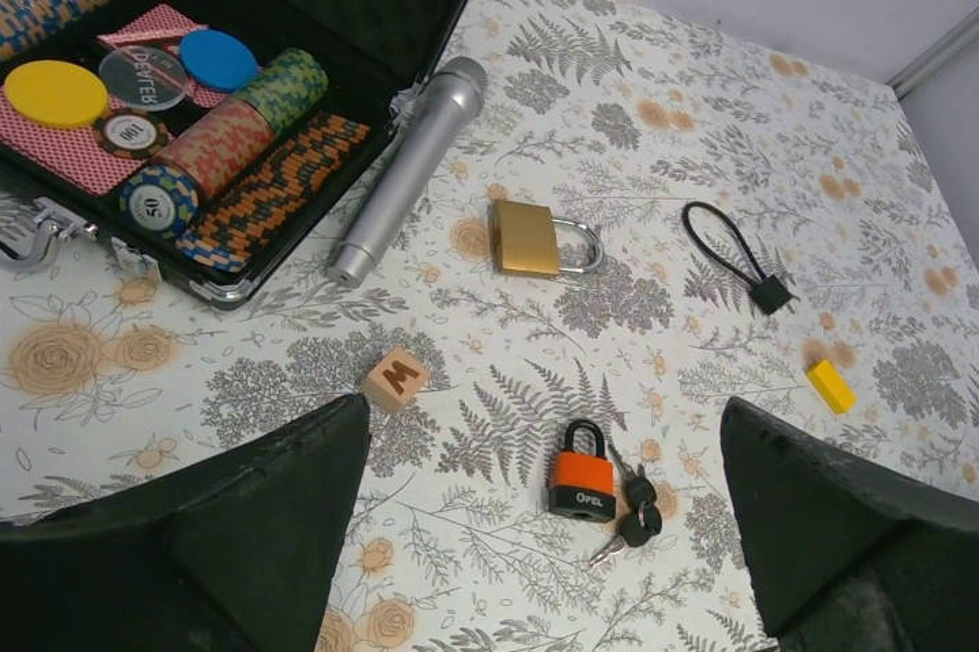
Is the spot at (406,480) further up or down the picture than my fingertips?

Down.

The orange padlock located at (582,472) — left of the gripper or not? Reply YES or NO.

NO.

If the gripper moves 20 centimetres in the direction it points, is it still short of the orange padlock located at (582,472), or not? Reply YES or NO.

NO.

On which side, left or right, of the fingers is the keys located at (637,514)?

Right.

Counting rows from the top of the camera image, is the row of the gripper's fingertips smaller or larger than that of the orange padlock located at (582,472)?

Smaller.

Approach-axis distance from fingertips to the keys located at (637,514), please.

9.0 centimetres.

